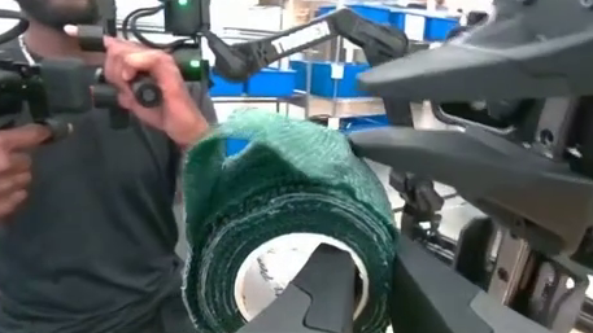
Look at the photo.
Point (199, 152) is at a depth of 0.102 m.
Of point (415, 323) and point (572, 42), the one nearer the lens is point (415, 323).
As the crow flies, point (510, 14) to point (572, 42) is 0.035 m.
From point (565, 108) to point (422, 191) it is 0.644 m.
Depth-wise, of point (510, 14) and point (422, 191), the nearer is point (510, 14).
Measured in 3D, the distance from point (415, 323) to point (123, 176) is 0.694 m.
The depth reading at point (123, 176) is 0.701 m.
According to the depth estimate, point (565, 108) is 0.139 m from the camera.
